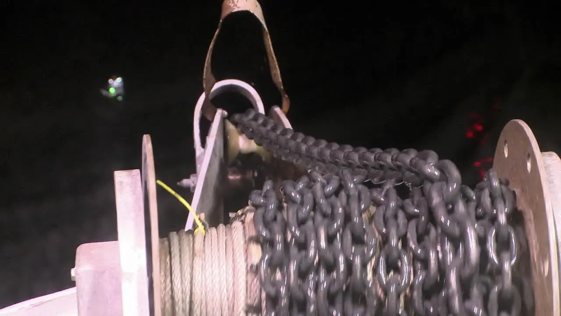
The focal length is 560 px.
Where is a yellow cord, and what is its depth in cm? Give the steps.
Pixel: (186, 204)
Opposite edges: (158, 180), (204, 231)
Apparent size = sqrt((204 - 158)^2 + (231 - 180)^2) = 69 px
Actual size ≈ 12.0 cm
Depth = focal length * actual size / apparent size = 560 * 12.0 / 69 = 97.4 cm
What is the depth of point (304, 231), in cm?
83.9
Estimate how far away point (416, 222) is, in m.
0.833
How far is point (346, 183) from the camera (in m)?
0.876
